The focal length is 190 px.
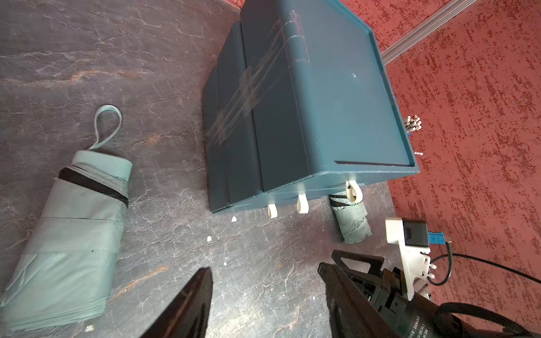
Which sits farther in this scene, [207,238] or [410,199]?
[410,199]

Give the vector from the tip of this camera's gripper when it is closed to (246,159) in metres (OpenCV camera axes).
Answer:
(-0.024, -0.059, 0.108)

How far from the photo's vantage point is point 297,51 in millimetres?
153

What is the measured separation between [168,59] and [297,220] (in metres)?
0.371

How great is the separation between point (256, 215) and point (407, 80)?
743mm

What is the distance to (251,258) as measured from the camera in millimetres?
317

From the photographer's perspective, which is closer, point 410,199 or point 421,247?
point 421,247

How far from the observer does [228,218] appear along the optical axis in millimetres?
313

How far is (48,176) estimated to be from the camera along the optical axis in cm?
21.0

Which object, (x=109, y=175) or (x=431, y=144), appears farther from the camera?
(x=431, y=144)

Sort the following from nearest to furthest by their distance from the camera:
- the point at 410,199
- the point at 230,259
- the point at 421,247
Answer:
the point at 421,247 → the point at 230,259 → the point at 410,199

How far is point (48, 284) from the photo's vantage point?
0.167 m

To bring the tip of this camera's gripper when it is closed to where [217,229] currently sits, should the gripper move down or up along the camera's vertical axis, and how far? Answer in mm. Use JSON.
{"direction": "down", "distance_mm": 40}

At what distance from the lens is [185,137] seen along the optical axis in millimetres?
308

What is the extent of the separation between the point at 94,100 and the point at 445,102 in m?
0.884

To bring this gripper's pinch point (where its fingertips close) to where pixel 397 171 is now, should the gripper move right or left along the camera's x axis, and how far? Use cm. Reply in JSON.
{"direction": "right", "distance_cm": 13.0}

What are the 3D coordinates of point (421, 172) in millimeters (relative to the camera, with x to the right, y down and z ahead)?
(530, 15, 657)

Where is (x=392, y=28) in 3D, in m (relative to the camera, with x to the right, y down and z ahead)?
(0.420, -0.443, 0.644)

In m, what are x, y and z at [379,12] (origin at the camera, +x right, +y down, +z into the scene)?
(0.340, -0.446, 0.580)

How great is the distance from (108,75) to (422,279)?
0.509 m

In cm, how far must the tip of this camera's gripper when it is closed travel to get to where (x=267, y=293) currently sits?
26.3

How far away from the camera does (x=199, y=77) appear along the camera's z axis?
0.354 metres

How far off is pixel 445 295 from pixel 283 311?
2.040 feet

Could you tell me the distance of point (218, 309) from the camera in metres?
0.268

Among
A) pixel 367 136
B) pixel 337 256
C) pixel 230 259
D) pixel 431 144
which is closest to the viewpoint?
pixel 367 136

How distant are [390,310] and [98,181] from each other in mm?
359

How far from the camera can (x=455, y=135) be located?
0.587 m
